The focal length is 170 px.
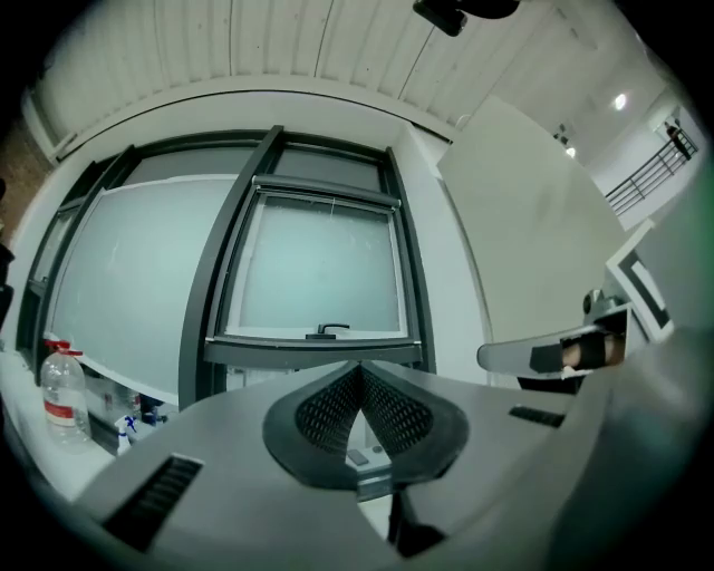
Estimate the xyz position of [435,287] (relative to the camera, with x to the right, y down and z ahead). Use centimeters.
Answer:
(33.4, 1.9, 69.0)

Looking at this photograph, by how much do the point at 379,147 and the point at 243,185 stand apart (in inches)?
45.08

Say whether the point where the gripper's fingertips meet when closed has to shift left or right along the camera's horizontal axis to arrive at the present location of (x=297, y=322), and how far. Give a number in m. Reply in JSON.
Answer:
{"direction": "left", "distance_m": 0.253}

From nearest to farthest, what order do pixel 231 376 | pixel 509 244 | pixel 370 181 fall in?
1. pixel 509 244
2. pixel 231 376
3. pixel 370 181

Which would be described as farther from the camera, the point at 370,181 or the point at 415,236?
the point at 370,181

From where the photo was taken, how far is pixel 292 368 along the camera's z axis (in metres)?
0.522

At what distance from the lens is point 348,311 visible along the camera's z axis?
28.52 inches

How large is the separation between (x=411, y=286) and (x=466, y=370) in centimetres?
41.8

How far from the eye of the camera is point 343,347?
597mm

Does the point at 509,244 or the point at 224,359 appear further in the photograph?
the point at 224,359

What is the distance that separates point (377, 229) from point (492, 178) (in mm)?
623

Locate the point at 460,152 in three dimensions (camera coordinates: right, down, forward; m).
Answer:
(0.415, -0.533, 0.523)

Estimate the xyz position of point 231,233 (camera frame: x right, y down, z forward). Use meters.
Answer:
(-0.533, -0.207, 0.597)

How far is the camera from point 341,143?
1.133 meters

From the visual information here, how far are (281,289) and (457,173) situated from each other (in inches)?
34.24

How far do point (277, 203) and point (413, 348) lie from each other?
98.4 centimetres

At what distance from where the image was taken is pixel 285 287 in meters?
0.683

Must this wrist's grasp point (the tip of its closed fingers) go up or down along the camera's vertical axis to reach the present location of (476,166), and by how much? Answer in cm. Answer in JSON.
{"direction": "up", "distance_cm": 46.9}

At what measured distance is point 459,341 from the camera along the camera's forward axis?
20.94 inches

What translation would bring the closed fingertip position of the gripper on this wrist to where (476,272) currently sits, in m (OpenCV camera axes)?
(0.389, -0.087, 0.387)

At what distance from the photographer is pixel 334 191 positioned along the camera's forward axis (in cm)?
82.1

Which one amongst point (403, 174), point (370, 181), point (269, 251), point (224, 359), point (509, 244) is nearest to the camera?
point (509, 244)

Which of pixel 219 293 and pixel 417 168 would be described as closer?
pixel 219 293

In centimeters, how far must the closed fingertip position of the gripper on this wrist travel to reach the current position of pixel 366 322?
63.2

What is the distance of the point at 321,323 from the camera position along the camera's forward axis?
66.9 centimetres

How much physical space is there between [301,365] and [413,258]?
2.204ft

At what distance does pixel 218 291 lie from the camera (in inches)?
20.30
